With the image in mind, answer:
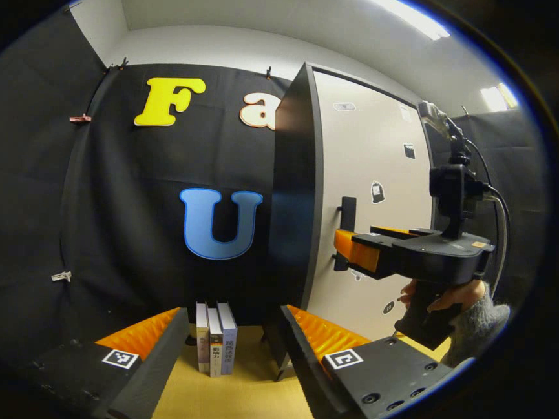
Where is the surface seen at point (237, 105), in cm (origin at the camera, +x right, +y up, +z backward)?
(-16.4, 53.6, -81.3)

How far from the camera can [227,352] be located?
39.4 centimetres

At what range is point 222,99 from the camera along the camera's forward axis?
0.788 metres

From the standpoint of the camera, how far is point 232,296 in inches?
29.78

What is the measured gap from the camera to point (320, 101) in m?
0.384

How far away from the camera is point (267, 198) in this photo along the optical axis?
2.684 ft

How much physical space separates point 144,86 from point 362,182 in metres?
0.982

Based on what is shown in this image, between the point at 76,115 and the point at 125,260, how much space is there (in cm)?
72.9

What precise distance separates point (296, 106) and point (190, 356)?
0.918 meters

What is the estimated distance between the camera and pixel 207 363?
390 mm

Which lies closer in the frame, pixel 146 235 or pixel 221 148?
pixel 146 235

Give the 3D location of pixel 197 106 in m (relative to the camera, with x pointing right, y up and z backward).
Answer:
(-0.326, 0.514, -0.737)

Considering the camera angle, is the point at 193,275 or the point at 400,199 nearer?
the point at 400,199

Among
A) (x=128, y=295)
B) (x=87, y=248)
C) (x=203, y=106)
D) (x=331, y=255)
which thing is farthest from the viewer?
(x=203, y=106)

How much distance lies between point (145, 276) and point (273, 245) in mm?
512

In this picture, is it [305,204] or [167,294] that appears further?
[167,294]

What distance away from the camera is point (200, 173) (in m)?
0.730

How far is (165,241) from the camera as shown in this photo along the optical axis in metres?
0.667

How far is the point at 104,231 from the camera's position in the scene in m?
0.564

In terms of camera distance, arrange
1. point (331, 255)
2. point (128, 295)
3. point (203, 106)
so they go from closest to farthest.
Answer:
1. point (331, 255)
2. point (128, 295)
3. point (203, 106)

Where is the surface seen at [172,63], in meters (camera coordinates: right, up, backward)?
(-0.476, 0.863, -0.696)

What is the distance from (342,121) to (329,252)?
0.303 m

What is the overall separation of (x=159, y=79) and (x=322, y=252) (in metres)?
1.038
